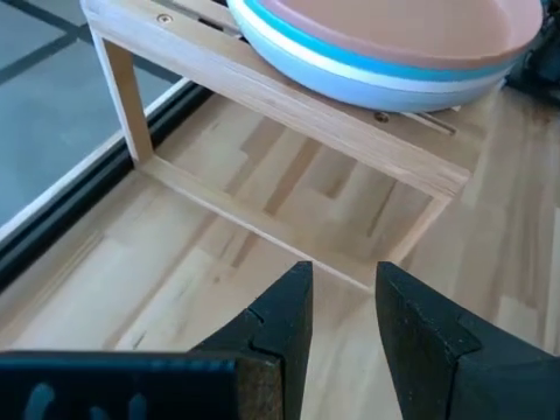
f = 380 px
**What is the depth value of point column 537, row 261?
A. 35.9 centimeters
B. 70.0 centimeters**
A. 35.9 centimeters

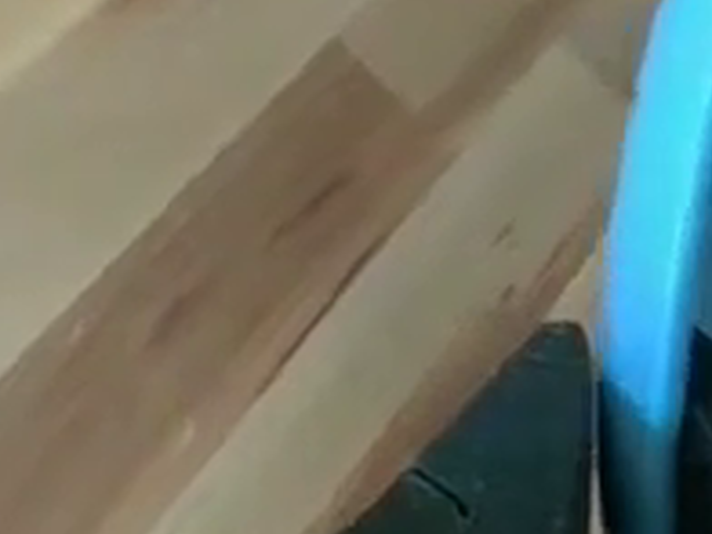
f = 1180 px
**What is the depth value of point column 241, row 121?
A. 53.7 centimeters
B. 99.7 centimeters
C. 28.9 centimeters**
C. 28.9 centimeters

